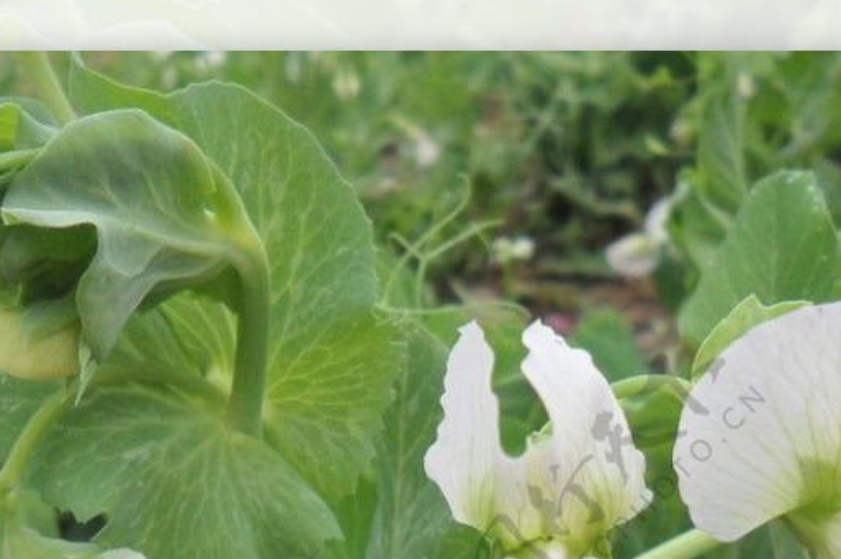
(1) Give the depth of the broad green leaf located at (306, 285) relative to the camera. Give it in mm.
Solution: 267 mm
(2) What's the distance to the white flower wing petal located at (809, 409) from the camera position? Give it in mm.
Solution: 244 mm
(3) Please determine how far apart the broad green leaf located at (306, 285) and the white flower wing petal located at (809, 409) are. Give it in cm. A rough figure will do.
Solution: 5 cm
